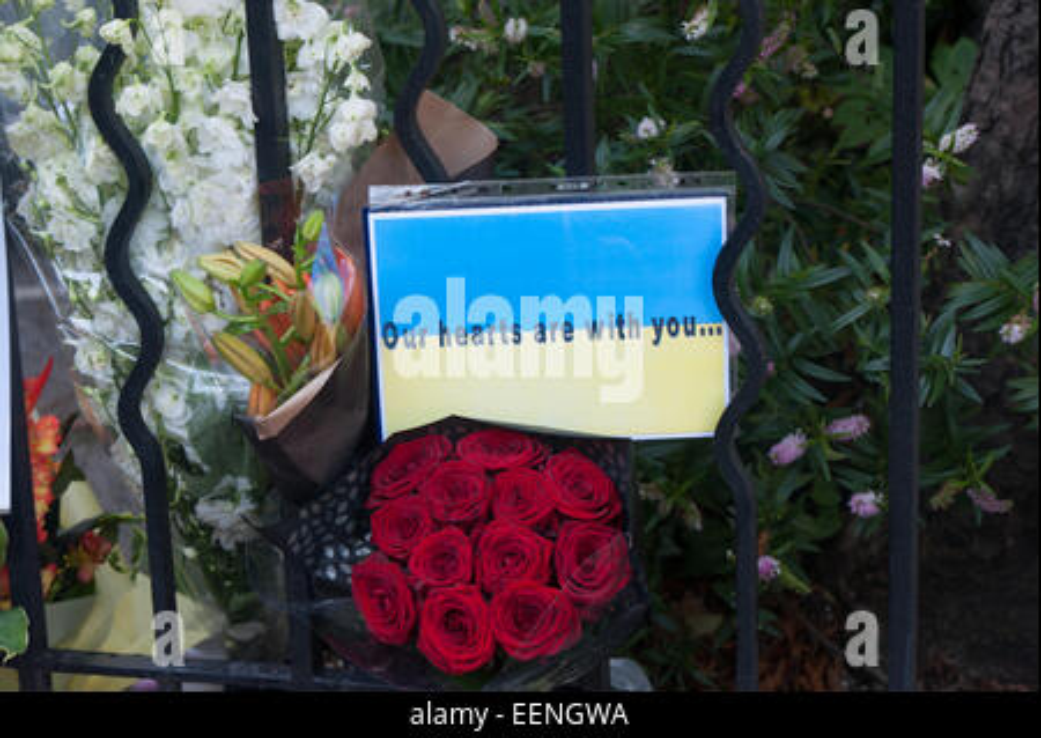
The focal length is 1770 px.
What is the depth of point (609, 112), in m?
1.996
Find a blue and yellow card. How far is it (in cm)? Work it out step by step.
Location: (549, 313)
Edges: (373, 308), (720, 318)
Size in pixels = sqrt((720 - 373)**2 + (318 - 308)**2) = 347 px
Actual size ~ 28.3 cm
Depth = focal length * actual size / size in pixels = 1770 * 28.3 / 347 = 144.4 cm
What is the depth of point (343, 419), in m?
1.447
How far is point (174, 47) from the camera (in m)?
1.449
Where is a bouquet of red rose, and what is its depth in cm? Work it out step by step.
Location: (475, 558)
Edges: (285, 549), (628, 549)
Size in pixels = 628 - 285 = 343 px
Actual size ~ 27.3 cm
Depth = focal length * actual size / size in pixels = 1770 * 27.3 / 343 = 140.9 cm
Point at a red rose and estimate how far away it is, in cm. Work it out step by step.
Location: (385, 600)
Edges: (368, 558), (401, 644)
Size in pixels = sqrt((401 - 368)**2 + (644 - 558)**2) = 92 px
Actual size ~ 7.3 cm
Depth = focal length * actual size / size in pixels = 1770 * 7.3 / 92 = 140.4 cm
